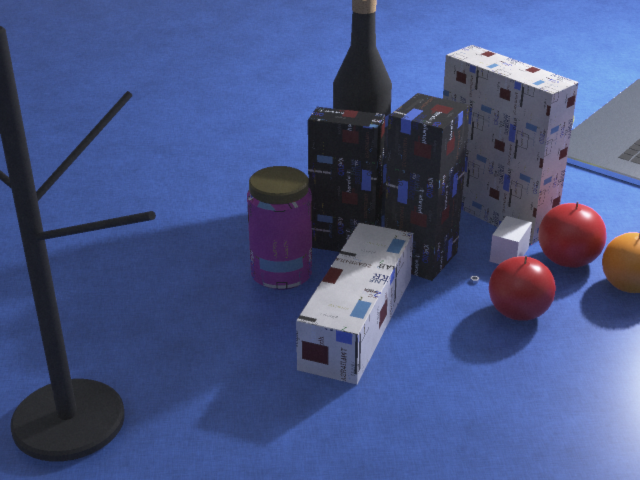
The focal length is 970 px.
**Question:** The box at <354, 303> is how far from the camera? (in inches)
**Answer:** 41.2

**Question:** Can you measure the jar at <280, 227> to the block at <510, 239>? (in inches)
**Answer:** 11.5

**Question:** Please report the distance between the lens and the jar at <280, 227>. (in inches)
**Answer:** 44.5

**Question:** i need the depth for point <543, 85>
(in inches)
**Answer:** 46.2

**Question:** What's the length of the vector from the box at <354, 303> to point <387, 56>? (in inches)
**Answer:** 34.5

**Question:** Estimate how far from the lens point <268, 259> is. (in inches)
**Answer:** 45.6

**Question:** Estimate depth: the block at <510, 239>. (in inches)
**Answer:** 47.5

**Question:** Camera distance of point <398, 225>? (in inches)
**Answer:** 46.7

